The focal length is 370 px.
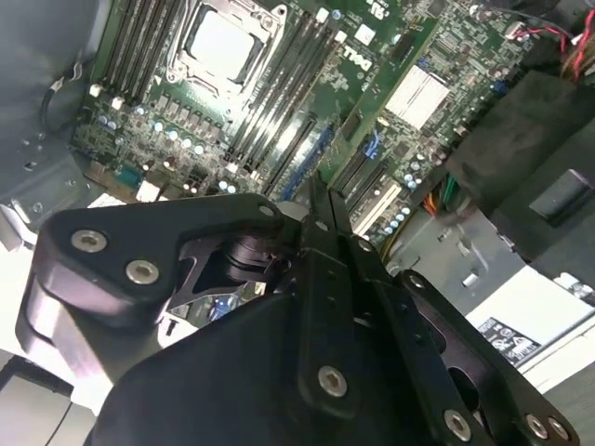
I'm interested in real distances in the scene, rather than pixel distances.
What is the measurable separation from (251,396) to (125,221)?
0.155ft

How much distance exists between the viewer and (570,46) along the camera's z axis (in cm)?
25.6

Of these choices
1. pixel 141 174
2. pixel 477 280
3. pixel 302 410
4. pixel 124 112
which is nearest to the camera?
pixel 302 410

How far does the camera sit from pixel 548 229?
0.22 metres

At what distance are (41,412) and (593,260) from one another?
1.75 metres

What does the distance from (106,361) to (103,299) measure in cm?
1.1

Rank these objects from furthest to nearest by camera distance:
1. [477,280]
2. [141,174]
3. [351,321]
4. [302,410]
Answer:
[141,174] > [477,280] > [351,321] > [302,410]

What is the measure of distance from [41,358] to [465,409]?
0.296 feet

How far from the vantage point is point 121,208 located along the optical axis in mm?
85

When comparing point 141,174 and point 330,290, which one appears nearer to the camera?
point 330,290

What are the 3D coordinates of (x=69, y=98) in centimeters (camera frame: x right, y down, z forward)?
(-19.3, -10.4, 31.1)

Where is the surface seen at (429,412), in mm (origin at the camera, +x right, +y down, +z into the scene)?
(24, 35, 67)

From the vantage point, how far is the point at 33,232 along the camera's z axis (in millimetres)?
249

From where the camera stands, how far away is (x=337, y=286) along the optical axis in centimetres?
9.3

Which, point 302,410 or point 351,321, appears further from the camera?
point 351,321

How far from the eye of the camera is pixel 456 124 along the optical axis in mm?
332

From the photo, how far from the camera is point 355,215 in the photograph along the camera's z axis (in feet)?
1.25

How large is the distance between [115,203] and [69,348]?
0.971 feet

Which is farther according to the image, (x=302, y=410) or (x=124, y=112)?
(x=124, y=112)

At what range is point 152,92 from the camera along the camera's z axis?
329 millimetres

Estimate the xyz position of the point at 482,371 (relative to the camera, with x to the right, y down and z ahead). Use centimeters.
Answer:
(5.0, 4.0, 9.7)

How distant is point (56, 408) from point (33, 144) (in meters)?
1.50

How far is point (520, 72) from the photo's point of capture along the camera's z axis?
0.30 meters
